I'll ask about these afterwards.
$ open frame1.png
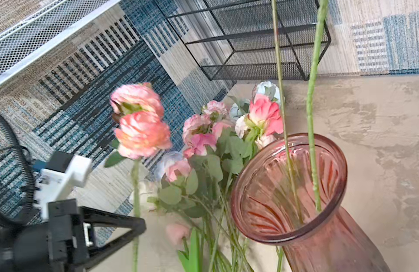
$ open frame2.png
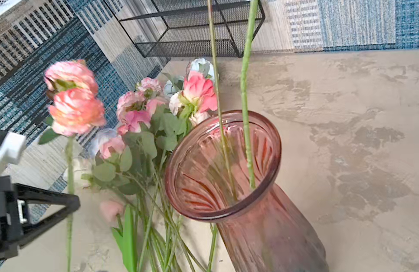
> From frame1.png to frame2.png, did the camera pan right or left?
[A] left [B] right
B
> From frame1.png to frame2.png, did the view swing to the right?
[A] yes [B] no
A
